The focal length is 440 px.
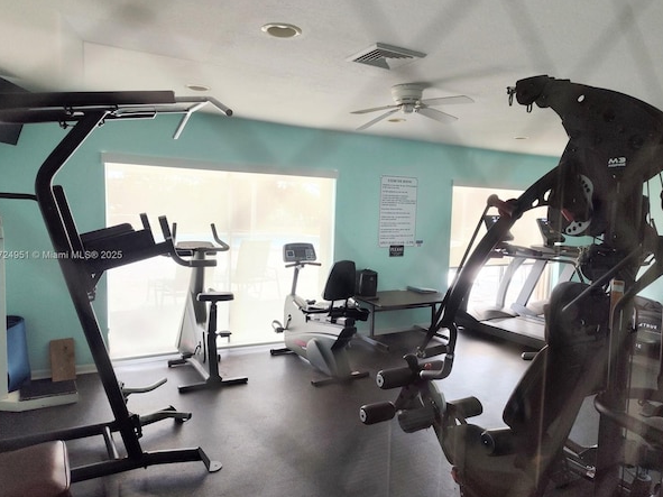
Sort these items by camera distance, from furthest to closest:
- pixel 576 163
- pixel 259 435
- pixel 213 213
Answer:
pixel 213 213 → pixel 259 435 → pixel 576 163

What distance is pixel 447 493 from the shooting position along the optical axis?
2.20 metres

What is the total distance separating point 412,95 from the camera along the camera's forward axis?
2.86 meters

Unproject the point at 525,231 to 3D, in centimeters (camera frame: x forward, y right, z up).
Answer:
(673, 301, 26)

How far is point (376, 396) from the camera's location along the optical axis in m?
3.33

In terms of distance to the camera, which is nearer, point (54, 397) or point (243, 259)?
point (54, 397)

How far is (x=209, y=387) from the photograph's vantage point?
3.42 m

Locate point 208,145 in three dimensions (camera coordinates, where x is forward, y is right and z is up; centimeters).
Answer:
(408, -114, 96)

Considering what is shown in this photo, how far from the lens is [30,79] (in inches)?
115

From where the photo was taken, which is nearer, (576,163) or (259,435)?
(576,163)

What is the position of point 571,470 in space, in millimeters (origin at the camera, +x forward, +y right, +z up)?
(2344, 1312, -1214)

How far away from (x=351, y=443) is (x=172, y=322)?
2380 mm

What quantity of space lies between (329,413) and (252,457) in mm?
709

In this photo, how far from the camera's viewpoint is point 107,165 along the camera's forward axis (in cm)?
376

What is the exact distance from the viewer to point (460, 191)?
5759mm

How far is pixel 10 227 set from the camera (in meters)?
3.38

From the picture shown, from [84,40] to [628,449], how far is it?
9.87 ft

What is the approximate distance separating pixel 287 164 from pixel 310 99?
119 cm

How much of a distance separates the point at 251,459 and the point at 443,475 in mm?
1069

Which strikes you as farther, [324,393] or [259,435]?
[324,393]

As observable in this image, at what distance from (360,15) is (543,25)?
801 millimetres

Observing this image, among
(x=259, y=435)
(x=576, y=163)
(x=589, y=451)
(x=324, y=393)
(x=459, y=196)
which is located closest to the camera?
(x=576, y=163)

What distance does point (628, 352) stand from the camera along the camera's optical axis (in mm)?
1402
